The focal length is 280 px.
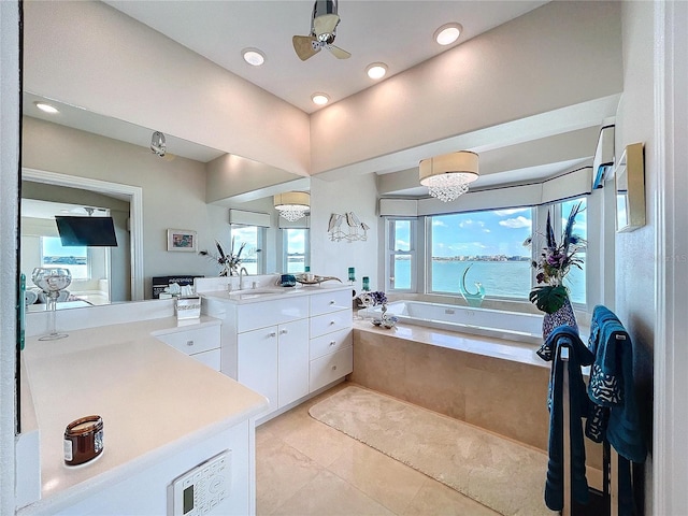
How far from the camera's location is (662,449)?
26.5 inches

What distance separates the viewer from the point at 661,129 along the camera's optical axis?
663 millimetres

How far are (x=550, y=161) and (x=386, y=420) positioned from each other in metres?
3.14

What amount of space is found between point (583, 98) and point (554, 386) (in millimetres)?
1620

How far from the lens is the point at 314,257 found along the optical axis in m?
3.13

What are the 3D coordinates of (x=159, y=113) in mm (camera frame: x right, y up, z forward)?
(-1288, 1010, 1962)

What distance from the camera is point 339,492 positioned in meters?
1.61

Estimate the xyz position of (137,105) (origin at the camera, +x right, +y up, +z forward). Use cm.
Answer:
(-137, 100, 185)

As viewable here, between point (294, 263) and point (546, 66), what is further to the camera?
point (294, 263)

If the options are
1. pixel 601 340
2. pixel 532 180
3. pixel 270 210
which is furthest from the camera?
pixel 532 180

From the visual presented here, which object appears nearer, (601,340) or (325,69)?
(601,340)

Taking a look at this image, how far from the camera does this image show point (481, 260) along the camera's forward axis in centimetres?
415

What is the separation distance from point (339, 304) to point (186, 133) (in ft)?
6.39

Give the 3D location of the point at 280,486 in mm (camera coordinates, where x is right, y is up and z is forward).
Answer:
(-378, -1349, 1658)

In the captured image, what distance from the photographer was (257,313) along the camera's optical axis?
82.5 inches

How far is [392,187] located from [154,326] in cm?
352

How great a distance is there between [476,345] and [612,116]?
1.83 metres

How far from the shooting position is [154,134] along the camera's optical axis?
6.42 feet

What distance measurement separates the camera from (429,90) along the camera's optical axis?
85.8 inches

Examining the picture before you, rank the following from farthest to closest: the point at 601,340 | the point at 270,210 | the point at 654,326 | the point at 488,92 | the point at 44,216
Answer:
the point at 270,210, the point at 488,92, the point at 44,216, the point at 601,340, the point at 654,326

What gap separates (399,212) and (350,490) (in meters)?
3.64

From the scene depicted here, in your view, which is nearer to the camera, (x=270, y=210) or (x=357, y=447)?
(x=357, y=447)

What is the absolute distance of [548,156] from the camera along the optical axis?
307 cm
